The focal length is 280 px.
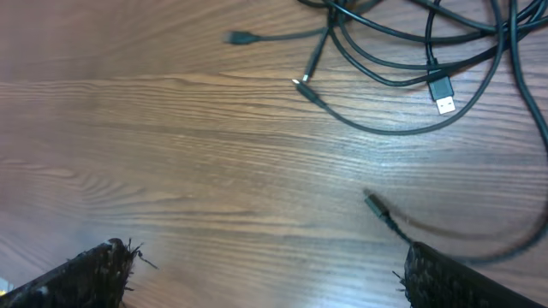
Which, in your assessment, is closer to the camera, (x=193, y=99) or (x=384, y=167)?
(x=384, y=167)

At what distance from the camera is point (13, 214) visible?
23.07 inches

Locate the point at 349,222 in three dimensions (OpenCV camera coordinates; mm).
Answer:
(77, 70, 275)

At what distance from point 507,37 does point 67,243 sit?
669 mm

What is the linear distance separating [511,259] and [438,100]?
5.48 inches

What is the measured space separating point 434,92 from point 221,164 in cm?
23.9

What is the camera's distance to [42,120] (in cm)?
53.7

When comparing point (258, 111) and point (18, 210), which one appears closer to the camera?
point (258, 111)

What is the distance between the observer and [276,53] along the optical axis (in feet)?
1.025

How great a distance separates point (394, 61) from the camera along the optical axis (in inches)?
10.15

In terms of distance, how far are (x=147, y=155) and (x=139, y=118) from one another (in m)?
0.058

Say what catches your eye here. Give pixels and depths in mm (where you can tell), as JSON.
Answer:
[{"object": "cables", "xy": [386, 63]}, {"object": "silver-tipped plug", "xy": [442, 102], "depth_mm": 238}]

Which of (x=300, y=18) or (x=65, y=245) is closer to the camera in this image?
(x=300, y=18)

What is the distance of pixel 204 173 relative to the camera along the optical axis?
1.169 ft

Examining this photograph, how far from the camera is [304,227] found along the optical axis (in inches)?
11.66

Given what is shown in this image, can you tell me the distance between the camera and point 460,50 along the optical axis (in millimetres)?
235

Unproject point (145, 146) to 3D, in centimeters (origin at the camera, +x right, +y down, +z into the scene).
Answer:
(-18.5, -0.8, 40.6)

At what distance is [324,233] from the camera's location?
28.6 cm
